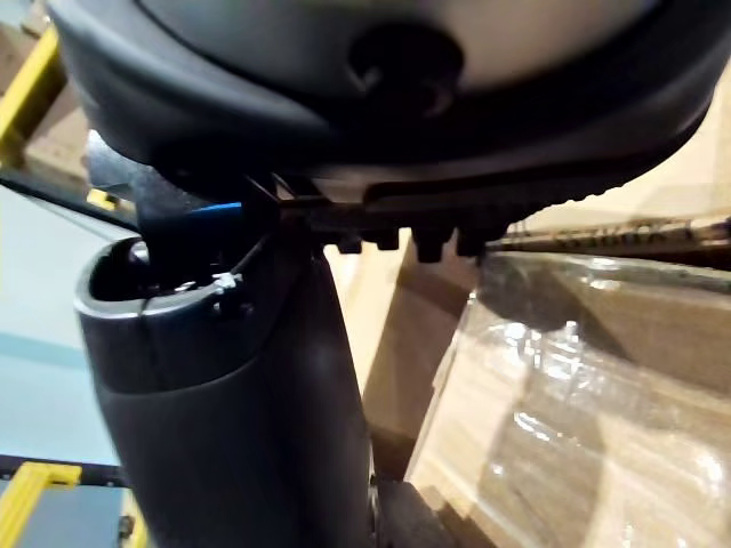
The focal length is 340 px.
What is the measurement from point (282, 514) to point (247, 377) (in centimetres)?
2.9

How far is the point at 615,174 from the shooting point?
0.199 feet

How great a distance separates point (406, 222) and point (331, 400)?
1.71 inches

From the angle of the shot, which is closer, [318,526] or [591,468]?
[318,526]

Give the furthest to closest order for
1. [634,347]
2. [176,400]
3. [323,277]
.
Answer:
[634,347]
[323,277]
[176,400]

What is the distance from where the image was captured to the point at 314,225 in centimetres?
8.0

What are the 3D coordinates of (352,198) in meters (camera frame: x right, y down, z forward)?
(-0.004, -0.016, 0.070)

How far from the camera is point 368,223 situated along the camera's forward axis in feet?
0.261

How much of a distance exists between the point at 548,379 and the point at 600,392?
1.8 cm

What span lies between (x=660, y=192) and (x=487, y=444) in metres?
0.119

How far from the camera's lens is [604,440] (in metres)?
0.116

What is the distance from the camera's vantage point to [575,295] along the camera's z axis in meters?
0.134

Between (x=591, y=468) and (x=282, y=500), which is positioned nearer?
(x=282, y=500)

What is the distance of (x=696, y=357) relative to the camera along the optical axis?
0.335ft

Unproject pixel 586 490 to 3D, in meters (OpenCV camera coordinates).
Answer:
(0.071, 0.071, 0.115)

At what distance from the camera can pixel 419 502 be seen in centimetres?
12.2

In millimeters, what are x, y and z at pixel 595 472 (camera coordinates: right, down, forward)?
(74, 64, 115)

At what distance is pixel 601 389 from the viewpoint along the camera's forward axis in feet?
0.396

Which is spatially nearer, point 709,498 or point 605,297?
point 709,498

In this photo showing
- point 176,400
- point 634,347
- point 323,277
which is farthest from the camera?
point 634,347

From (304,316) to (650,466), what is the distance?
0.115m

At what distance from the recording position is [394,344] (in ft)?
0.730

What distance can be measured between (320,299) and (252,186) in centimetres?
3.0
